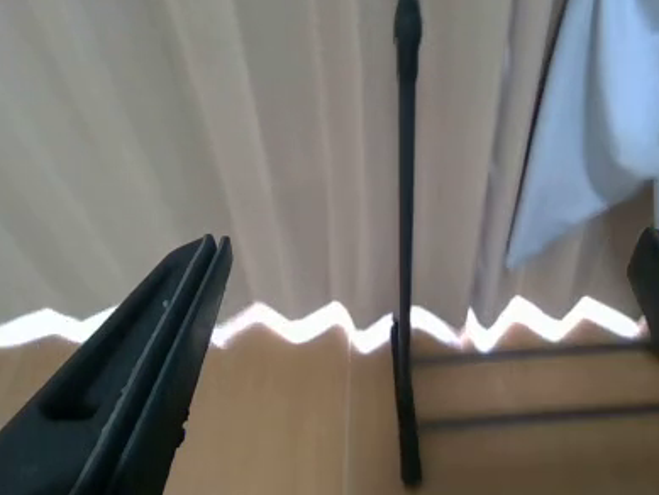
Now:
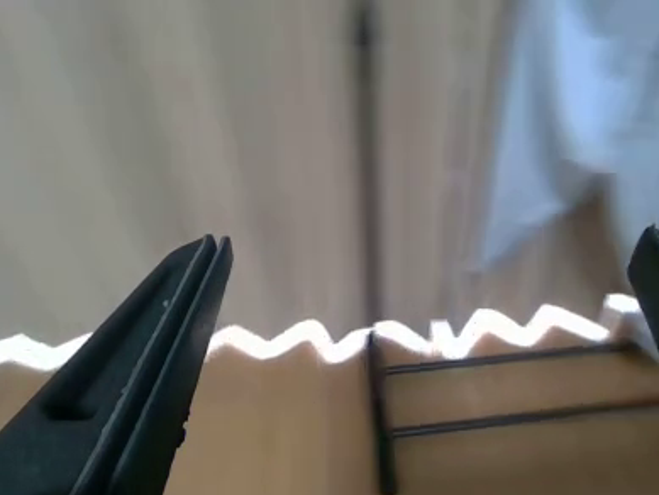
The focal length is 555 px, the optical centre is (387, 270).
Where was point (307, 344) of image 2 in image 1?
[337, 329]
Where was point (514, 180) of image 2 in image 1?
[555, 176]
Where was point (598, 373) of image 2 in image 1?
[627, 371]
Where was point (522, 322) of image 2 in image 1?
[557, 316]
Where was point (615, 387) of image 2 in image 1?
[647, 386]
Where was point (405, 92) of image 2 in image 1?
[446, 83]
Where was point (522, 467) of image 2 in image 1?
[548, 464]
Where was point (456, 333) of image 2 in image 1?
[488, 324]
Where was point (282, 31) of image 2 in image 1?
[320, 19]
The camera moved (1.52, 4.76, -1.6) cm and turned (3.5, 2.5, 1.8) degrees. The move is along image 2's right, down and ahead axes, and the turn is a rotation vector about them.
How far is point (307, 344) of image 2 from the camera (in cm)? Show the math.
Match in image 1: (337, 329)
Lens distortion: small
Corrected for the turn = (337, 329) rotated by (-3.5, -2.5, -1.8) degrees = (314, 366)
Disparity in y = 366 - 344 = 22 px
Pixels from centre = 366 - 270 = 96 px
Depth = (focal length * move down - pixels from centre * move ahead) / disparity = (555 * 4.76 - 96 * (-1.6)) / 22 = (2641.8 - (-153.6)) / 22 = 2795.4 / 22 = 127.1 cm
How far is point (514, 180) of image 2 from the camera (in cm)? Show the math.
Match in image 1: (555, 176)
Lens distortion: small
Corrected for the turn = (555, 176) rotated by (-3.5, -2.5, -1.8) degrees = (525, 207)
Disparity in y = 207 - 180 = 27 px
Pixels from centre = 207 - 270 = -63 px
Depth = (focal length * move down - pixels from centre * move ahead) / disparity = (555 * 4.76 - (-63) * (-1.6)) / 27 = (2641.8 - 100.8) / 27 = 2541 / 27 = 94.1 cm
